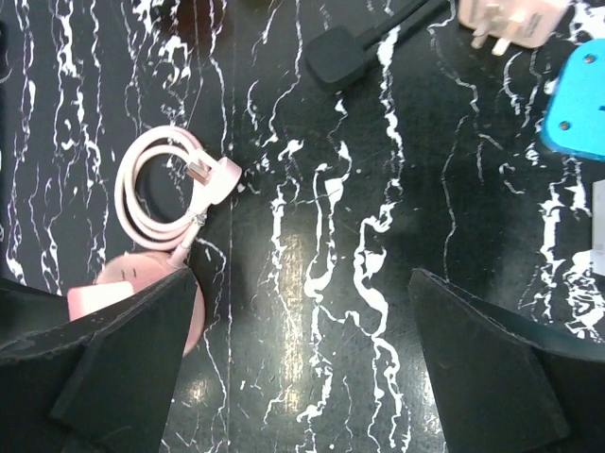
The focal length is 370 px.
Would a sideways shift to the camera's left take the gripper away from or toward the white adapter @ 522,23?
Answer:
away from
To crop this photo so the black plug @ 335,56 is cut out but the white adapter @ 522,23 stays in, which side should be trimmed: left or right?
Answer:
left
